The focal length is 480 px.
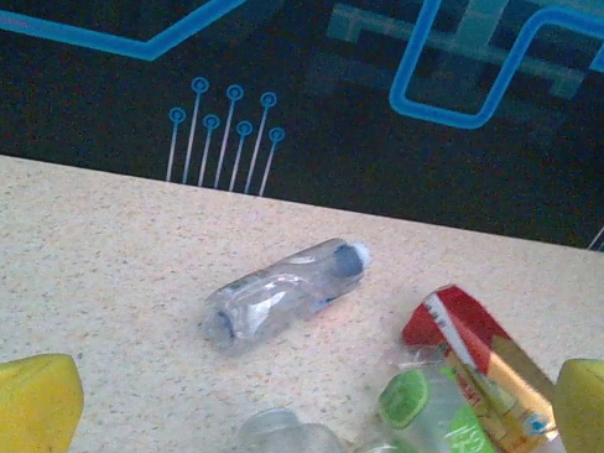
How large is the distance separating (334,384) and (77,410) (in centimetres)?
33.2

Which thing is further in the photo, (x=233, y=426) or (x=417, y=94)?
(x=417, y=94)

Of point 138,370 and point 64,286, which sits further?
point 64,286

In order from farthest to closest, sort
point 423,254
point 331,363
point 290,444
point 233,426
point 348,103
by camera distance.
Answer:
point 423,254 → point 348,103 → point 331,363 → point 233,426 → point 290,444

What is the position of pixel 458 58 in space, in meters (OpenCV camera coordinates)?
(0.170, -0.182, 0.511)

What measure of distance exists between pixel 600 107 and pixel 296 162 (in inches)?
14.73

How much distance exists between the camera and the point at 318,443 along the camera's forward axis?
266 mm

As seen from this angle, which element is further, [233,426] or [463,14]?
[463,14]

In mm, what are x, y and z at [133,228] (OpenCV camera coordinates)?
(-169, 2, 486)

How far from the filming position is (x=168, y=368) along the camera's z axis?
37.6cm

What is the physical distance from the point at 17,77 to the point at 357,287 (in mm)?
403

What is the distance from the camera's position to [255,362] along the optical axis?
0.402m

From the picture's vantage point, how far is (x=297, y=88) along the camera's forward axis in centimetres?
51.2

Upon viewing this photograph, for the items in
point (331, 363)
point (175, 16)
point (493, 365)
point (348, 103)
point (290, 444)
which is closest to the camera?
point (290, 444)

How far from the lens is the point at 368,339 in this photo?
45.5 centimetres

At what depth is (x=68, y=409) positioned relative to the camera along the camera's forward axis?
0.092 meters

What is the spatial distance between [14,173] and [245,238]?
24.9 centimetres

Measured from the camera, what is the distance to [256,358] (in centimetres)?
40.5

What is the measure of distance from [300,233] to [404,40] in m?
0.238

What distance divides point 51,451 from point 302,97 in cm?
47.0

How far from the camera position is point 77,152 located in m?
0.530

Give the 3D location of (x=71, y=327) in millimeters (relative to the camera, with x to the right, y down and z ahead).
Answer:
(-180, 78, 380)

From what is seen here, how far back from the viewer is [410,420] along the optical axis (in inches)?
13.59
